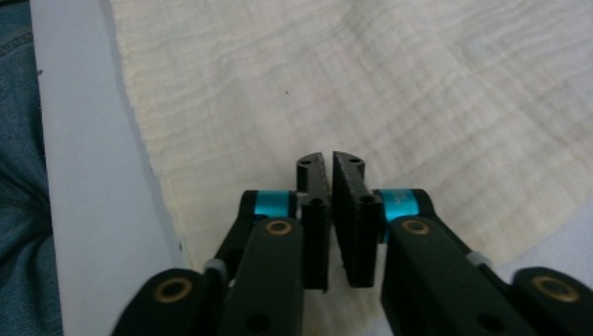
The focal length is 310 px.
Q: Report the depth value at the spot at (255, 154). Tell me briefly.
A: 4.6 inches from the camera.
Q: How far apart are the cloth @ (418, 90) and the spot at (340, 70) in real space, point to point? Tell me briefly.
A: Around 1.3 inches.
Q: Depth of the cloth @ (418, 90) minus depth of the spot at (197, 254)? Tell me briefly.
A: Around 1.0 inches, I think.
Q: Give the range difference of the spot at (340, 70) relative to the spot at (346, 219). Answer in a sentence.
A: My estimate is 2.1 inches.
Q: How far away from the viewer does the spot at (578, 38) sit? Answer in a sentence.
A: The spot at (578, 38) sits about 5.4 inches away.
